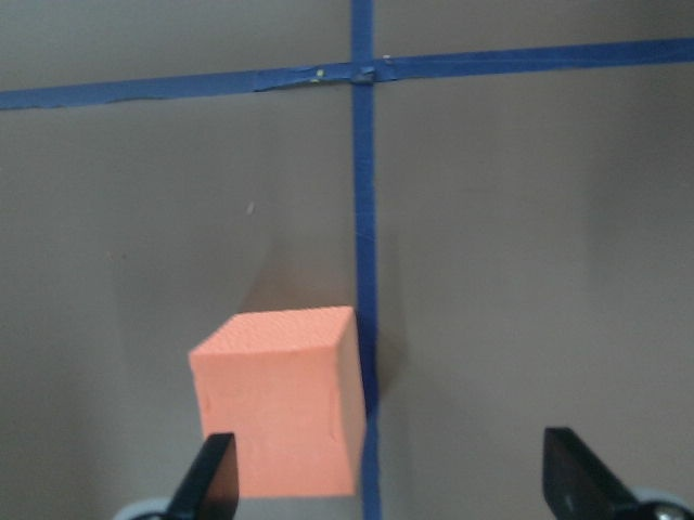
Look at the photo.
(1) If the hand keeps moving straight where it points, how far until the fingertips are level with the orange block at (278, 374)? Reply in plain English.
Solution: The approach-axis offset between the TCP and the orange block at (278, 374) is 33mm.
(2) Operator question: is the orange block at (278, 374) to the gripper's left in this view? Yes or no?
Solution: yes
